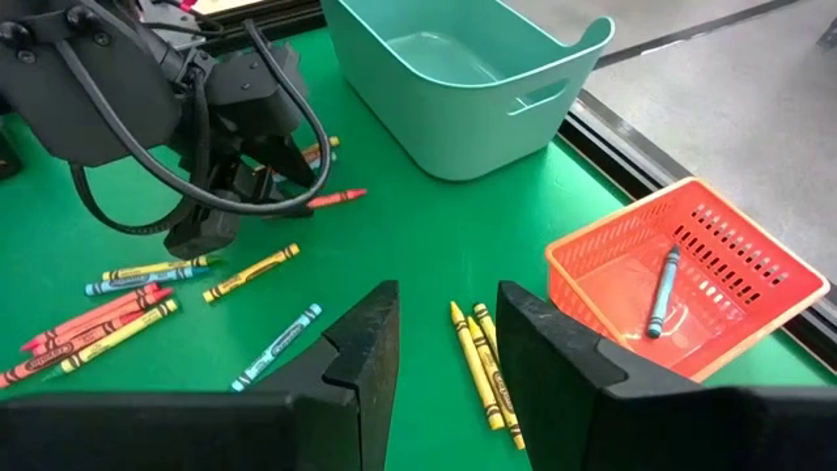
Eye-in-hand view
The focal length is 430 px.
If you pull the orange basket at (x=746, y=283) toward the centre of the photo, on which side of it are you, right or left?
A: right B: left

B

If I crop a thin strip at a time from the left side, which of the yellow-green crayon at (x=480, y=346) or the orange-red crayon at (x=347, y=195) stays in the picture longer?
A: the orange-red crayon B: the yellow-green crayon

B

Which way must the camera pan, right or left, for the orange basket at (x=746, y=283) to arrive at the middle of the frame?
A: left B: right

B

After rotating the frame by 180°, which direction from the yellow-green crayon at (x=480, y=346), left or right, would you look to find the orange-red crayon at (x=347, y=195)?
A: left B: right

B

